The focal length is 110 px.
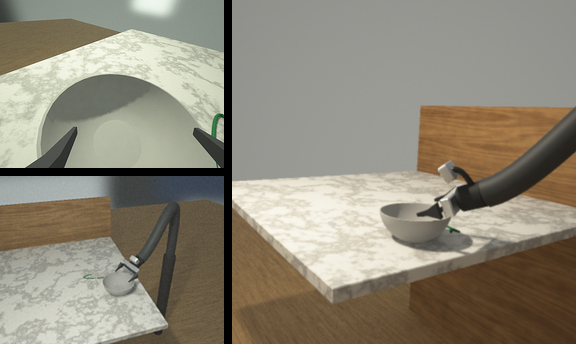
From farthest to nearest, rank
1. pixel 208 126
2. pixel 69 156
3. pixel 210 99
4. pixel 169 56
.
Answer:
pixel 169 56 > pixel 210 99 > pixel 208 126 > pixel 69 156

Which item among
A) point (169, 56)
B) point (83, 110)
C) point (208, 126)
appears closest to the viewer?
point (83, 110)

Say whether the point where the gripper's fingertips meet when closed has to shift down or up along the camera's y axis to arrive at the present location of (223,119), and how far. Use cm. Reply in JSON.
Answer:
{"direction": "down", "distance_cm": 3.6}

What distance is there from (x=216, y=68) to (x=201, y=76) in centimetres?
16.3

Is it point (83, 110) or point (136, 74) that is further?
point (136, 74)

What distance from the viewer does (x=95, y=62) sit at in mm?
366

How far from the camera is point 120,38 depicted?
0.640 meters

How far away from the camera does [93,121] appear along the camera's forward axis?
18.3cm

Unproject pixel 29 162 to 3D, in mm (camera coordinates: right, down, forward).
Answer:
(-100, 96, 135)

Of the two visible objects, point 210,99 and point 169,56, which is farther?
point 169,56

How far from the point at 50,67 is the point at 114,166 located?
0.279 metres

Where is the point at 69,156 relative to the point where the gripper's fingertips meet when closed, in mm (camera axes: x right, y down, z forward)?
(-68, 40, 25)

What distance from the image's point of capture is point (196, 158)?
11.7 centimetres

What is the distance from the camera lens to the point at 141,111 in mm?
198

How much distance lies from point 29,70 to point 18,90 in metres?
0.079

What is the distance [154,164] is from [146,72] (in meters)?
0.266

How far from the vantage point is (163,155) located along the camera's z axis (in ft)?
0.478

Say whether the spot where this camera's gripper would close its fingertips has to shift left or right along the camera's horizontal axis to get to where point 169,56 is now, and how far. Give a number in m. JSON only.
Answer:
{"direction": "right", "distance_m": 0.249}

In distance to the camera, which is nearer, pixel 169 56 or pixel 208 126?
pixel 208 126

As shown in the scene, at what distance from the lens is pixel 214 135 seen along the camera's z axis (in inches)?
7.76

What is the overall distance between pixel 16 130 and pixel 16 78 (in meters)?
0.140

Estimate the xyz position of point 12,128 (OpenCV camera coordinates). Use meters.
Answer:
(-0.147, 0.066, 0.162)

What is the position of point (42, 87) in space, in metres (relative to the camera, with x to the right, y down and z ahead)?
(-0.151, 0.007, 0.239)

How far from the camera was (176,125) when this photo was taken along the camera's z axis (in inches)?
6.19

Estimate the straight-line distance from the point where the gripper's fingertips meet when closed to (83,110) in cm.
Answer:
10.2

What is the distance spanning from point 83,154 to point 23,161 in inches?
2.86

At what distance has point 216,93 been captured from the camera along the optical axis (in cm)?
31.8
